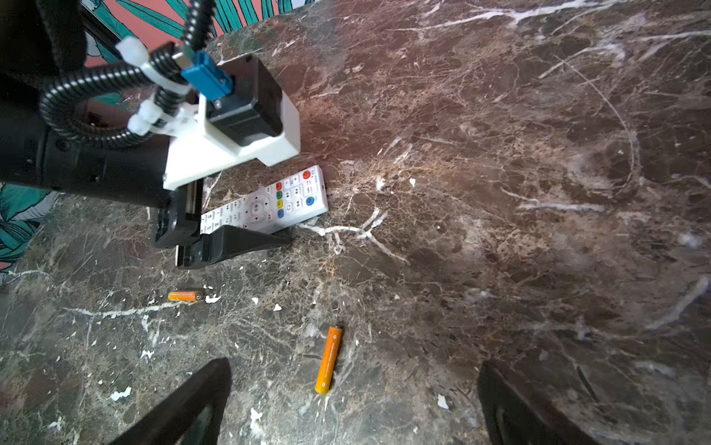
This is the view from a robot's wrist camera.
From the wrist camera's view, which side of the white remote control faces away from the gripper: right or left? Left.
Without any mirroring error, which side of the gripper does the white remote control show up on in the camera image, left or right? Left.
